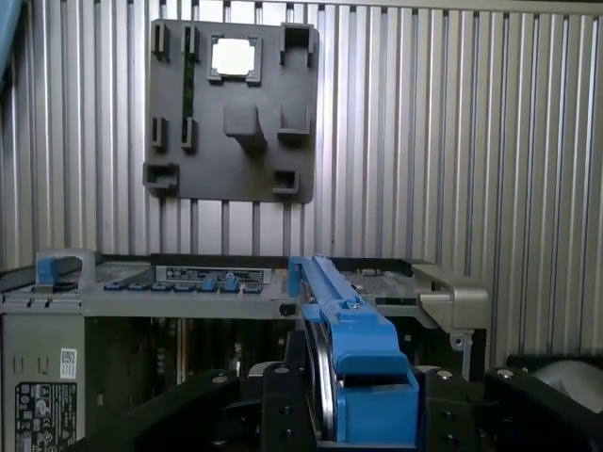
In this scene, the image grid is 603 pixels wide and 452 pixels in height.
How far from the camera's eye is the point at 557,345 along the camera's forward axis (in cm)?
50.2

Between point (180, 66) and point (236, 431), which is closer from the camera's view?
point (236, 431)

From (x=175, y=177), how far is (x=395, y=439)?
16.19 inches

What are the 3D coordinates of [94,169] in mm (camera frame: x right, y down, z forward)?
(-262, -73, 459)

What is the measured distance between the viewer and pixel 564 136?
1.590ft

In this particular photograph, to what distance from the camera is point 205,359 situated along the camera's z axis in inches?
17.93

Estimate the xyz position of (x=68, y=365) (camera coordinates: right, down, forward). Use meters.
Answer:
(-0.197, 0.115, 0.305)

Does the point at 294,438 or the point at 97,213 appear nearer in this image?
the point at 294,438

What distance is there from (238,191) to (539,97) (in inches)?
16.20

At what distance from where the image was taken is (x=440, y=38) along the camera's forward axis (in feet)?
1.549

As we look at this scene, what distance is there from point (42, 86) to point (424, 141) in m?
0.484

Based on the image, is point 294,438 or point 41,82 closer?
point 294,438

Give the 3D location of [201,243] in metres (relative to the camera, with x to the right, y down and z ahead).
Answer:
(-0.130, 0.019, 0.469)

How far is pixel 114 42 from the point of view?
1.488ft

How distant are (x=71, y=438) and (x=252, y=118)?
314 millimetres

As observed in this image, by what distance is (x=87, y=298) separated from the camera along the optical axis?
0.298 meters

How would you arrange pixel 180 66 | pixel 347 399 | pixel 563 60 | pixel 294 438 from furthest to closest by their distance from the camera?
pixel 563 60, pixel 180 66, pixel 347 399, pixel 294 438

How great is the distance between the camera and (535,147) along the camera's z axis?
48.3 cm

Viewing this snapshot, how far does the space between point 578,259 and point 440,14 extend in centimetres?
37.4

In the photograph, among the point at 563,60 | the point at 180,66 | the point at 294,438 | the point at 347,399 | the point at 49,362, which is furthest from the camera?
the point at 563,60

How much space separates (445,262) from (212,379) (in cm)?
44.1

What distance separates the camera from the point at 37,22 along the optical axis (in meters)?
0.448

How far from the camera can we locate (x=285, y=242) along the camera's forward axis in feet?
1.554
